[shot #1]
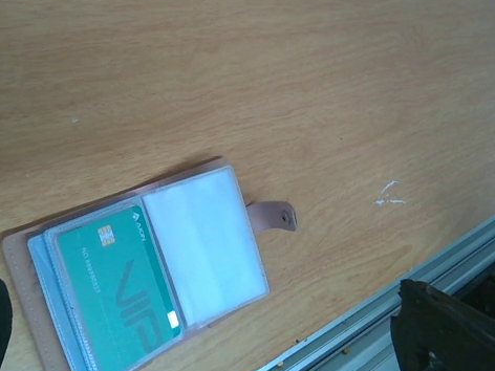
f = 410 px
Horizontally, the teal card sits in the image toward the left.
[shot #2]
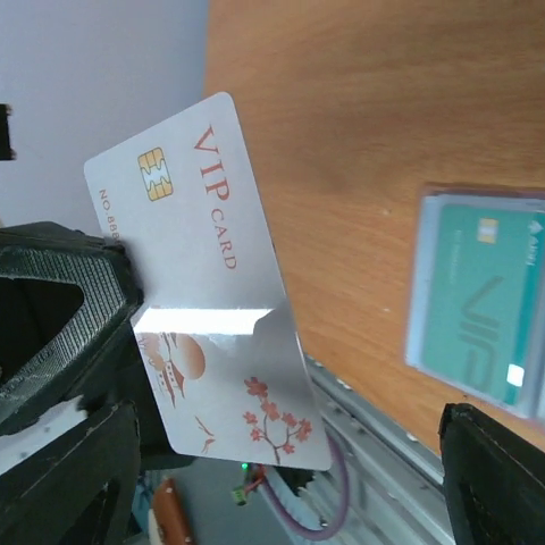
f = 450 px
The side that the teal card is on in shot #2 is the right.
